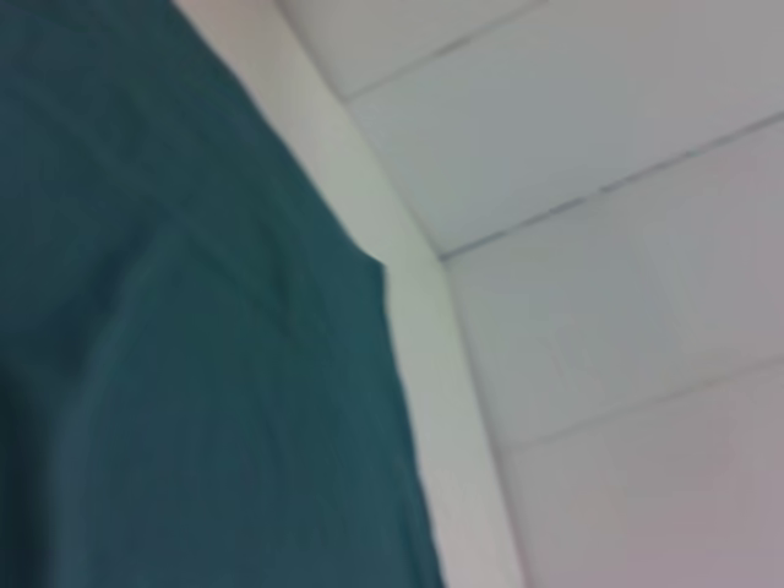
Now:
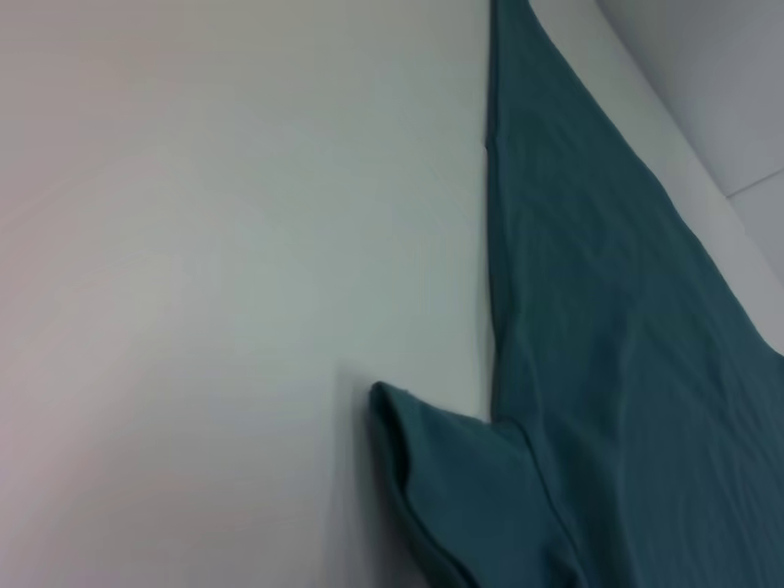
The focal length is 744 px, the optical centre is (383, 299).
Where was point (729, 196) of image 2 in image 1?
[344, 99]
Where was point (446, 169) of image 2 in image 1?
out of view
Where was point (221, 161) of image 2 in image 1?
out of view
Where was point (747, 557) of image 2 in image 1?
[278, 458]
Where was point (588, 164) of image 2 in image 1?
[139, 57]
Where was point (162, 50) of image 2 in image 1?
out of view
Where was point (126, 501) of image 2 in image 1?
out of view
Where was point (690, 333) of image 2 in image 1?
[255, 242]
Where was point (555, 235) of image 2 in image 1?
[61, 138]
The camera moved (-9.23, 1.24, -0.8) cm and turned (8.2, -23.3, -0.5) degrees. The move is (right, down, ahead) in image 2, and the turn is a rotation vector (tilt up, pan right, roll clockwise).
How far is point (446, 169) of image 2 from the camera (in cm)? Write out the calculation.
Same point in image 1: out of view, so can't triangulate
Estimated depth ≈ 35.0 cm
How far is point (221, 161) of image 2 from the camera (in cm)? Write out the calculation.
Same point in image 1: out of view, so can't triangulate
Estimated depth ≈ 22.4 cm
